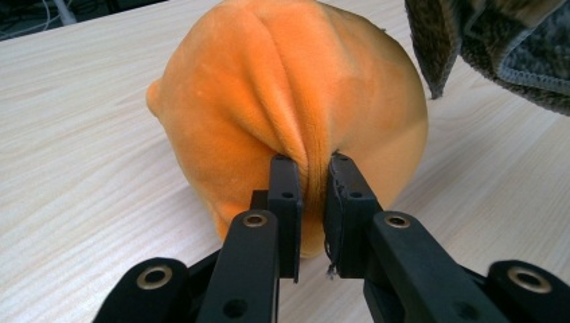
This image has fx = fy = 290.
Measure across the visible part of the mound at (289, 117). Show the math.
Actual size: about 10.7 cm
Endpoints: (186, 175), (404, 53)
Size in pixels = sqrt((404 - 186)^2 + (175 - 53)^2) = 250 px
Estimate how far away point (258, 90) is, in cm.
9.5
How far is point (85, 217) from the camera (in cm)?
17.8
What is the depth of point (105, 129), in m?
0.226
